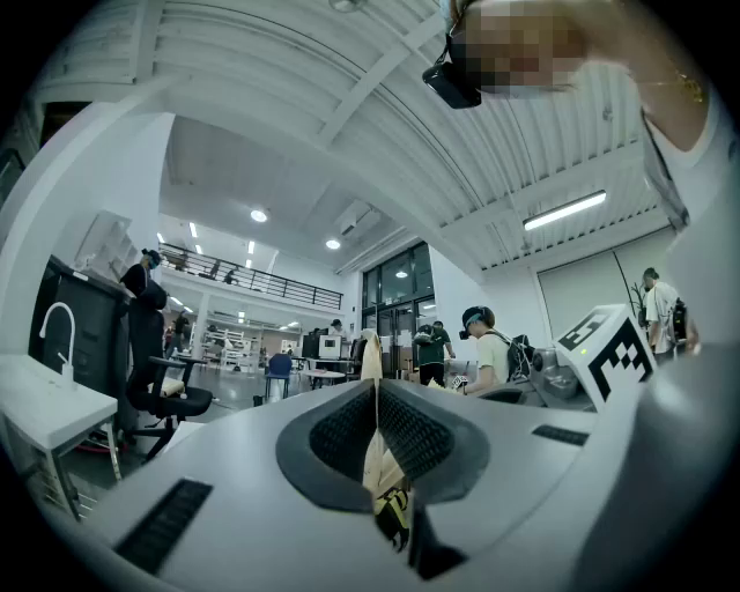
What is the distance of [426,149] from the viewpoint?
4.279 ft

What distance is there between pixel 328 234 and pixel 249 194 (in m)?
3.297

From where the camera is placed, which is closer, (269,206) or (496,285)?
(496,285)

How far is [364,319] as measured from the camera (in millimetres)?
6725

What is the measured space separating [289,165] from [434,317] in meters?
6.009

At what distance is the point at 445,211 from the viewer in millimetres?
2026

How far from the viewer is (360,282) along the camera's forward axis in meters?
7.207

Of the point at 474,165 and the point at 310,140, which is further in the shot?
the point at 474,165

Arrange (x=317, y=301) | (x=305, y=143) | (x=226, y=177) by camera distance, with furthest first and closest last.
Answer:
(x=317, y=301) > (x=226, y=177) > (x=305, y=143)

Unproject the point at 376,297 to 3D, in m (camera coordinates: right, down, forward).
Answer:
(0.167, 0.195, 6.481)

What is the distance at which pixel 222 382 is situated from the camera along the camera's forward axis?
9.439ft

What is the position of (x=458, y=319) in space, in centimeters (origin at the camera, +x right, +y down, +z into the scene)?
(196.1, 61.7, 367.6)

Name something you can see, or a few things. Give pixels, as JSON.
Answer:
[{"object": "cream wrapped toothbrush", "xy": [372, 353]}]

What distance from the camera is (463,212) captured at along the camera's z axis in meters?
1.988

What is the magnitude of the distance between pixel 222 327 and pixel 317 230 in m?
5.025

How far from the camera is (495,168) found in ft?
4.389

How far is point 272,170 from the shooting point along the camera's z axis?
4.159m

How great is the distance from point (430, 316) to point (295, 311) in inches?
187.07
